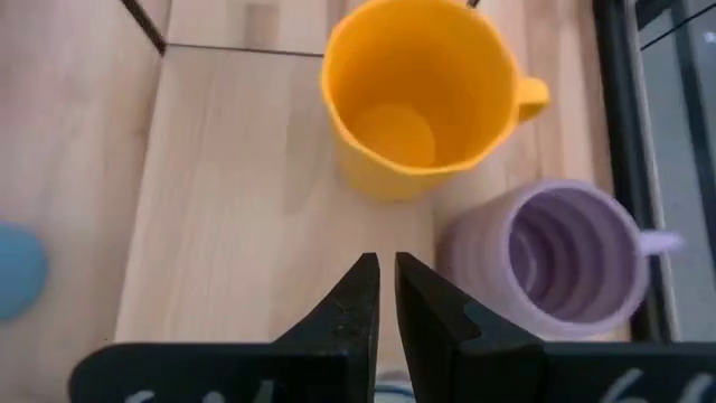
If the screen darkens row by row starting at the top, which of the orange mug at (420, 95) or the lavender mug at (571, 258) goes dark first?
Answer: The orange mug
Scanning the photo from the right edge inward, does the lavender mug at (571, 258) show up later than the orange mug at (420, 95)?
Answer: No
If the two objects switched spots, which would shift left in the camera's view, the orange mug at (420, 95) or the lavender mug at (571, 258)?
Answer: The lavender mug
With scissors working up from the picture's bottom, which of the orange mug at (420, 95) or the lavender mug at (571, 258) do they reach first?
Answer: The lavender mug
